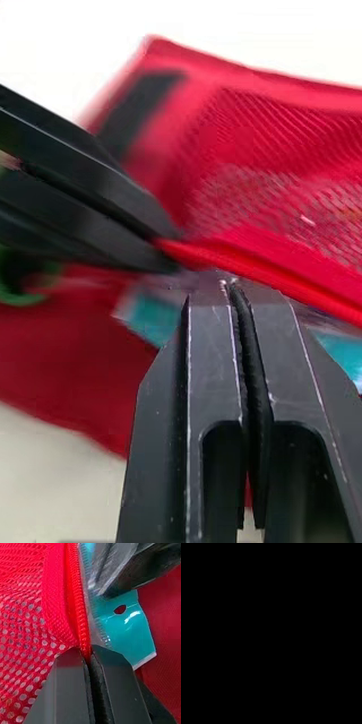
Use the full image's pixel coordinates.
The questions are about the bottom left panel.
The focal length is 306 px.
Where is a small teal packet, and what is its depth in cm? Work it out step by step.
Location: (125, 627)
Edge pixels: (87, 607), (137, 591)
Span in the image = √((137 − 87)² + (607 − 591)²) = 52 px
Actual span ≈ 1.8 cm
Depth = focal length × actual span / span in the image = 306 × 1.8 / 52 = 10.6 cm
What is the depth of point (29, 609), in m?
0.124
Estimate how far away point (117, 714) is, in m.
0.063
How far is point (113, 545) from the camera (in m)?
0.096
